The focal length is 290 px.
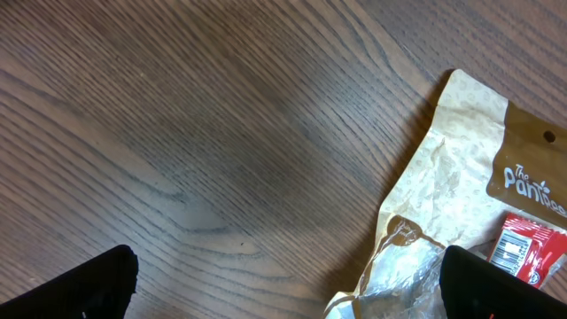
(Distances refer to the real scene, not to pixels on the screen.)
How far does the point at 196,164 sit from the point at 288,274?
10.3 centimetres

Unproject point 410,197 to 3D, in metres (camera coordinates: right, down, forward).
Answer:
(0.083, 0.024, 0.187)

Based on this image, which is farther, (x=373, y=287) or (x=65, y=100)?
(x=373, y=287)

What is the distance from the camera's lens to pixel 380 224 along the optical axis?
0.648 feet

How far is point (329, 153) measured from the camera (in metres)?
0.190

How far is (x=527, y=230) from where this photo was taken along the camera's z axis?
165 millimetres

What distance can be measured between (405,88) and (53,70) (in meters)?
0.218

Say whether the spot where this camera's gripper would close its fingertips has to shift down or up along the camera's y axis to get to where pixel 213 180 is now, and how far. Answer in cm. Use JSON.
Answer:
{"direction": "up", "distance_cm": 2.0}

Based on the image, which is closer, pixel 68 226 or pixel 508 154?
pixel 508 154

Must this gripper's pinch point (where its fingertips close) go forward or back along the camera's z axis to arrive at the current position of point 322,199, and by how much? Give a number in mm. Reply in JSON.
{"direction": "forward", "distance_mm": 102}

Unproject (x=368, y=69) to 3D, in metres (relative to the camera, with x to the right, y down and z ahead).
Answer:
(0.053, -0.056, 0.178)

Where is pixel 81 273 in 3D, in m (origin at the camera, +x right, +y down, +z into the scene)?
(-0.052, 0.029, 0.073)

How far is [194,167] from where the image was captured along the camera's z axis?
0.623ft

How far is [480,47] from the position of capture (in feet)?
0.578

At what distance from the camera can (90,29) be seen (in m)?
0.169

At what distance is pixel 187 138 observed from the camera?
185 mm

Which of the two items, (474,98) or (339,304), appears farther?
(339,304)

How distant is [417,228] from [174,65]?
18.7cm

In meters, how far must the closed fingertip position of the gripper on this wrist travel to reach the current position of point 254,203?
0.103

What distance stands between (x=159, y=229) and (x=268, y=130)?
4.05 inches

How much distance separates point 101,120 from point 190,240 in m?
0.098

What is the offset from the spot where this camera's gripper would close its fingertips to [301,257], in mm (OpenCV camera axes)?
(14, 36, 112)

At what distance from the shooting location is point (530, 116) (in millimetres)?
184

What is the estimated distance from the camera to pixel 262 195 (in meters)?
0.195

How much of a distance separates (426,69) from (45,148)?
0.817ft
